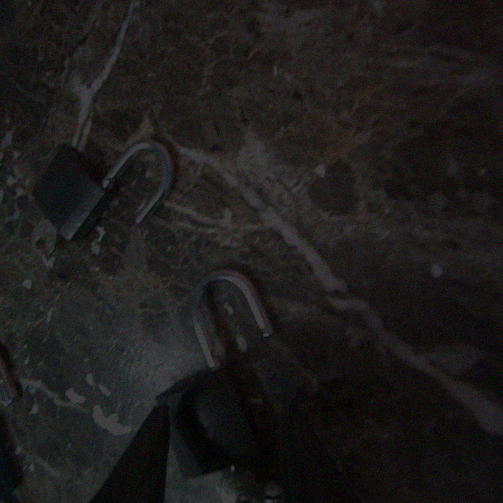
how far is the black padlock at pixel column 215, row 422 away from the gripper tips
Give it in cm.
0.2 centimetres.
